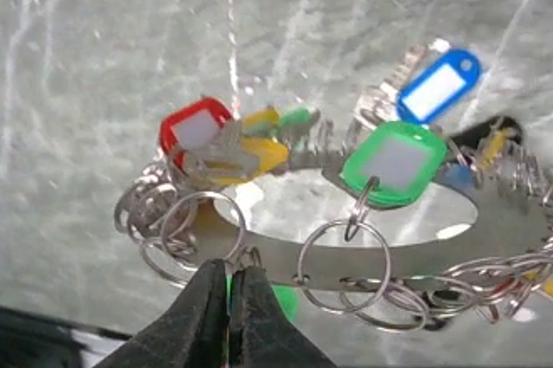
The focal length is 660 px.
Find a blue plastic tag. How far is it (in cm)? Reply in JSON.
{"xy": [454, 73], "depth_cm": 33.4}
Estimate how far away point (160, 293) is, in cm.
47.5
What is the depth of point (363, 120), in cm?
36.2
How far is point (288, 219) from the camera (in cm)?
40.2
